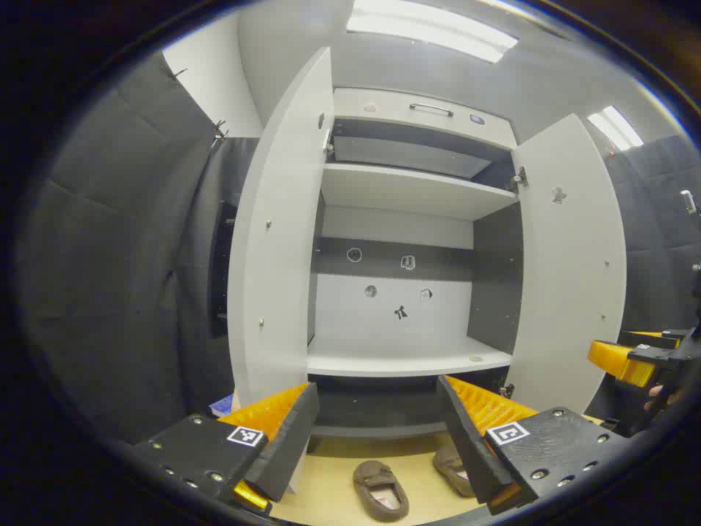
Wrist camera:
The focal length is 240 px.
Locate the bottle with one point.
The camera can't see the bottle from here.
Depth estimate for the surface at (498,345), please. (in mm) Tell me briefly.
509 mm, roughly.
What's the z-distance of the shoe cabinet at (405,240) from the camera (mm)? Tell me briefly.
Roughly 720 mm.
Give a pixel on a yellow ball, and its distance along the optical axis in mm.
There isn't a yellow ball in this view.
